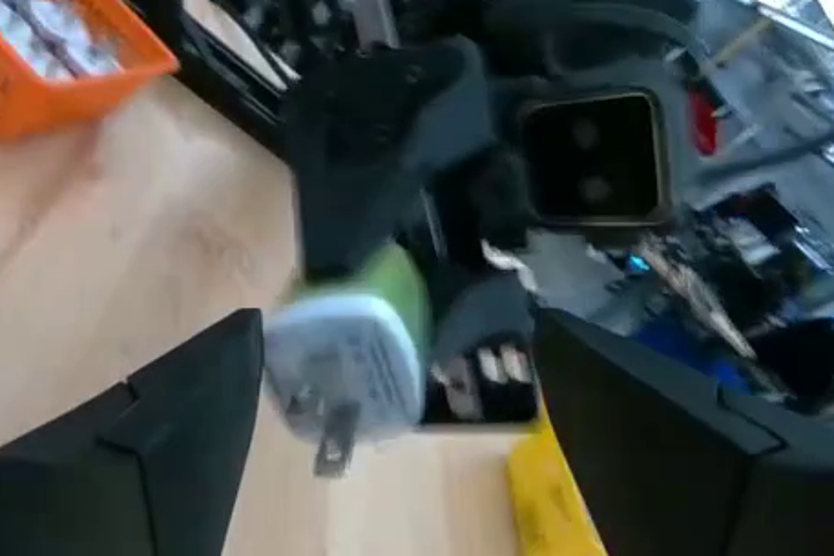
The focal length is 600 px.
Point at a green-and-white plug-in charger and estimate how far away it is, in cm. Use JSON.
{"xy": [347, 336], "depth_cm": 11.3}
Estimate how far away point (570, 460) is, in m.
0.093
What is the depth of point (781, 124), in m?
3.961
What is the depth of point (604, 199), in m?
0.187
